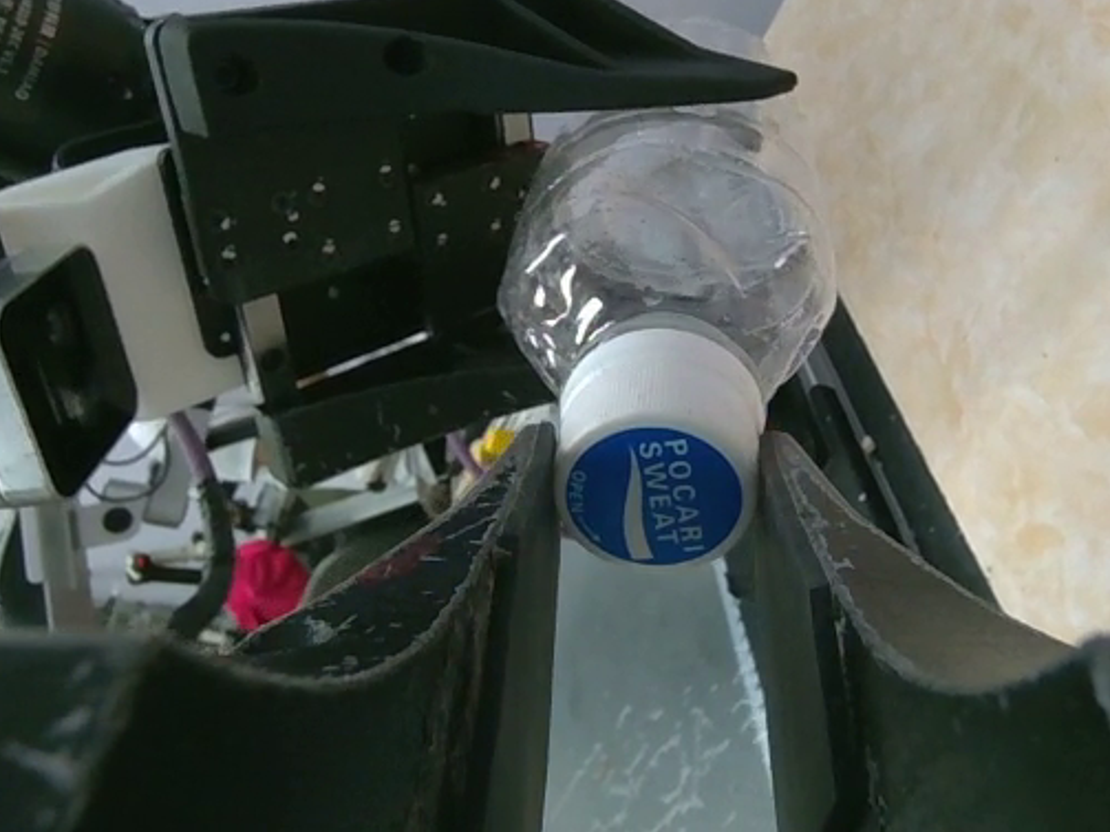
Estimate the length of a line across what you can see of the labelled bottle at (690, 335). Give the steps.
Real size ~ 5.4 cm
Edges: (522, 348), (824, 325)
Size in pixels = sqrt((824 - 522)**2 + (348 - 325)**2) = 303 px
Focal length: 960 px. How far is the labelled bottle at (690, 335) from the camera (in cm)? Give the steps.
Depth = focal length * real size / size in pixels = 960 * 5.4 / 303 = 17.1 cm
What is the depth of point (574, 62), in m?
0.210
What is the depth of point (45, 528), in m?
0.636
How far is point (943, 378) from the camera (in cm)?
44.4
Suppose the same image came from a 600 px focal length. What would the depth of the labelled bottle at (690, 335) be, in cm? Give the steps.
Depth = focal length * real size / size in pixels = 600 * 5.4 / 303 = 10.7 cm
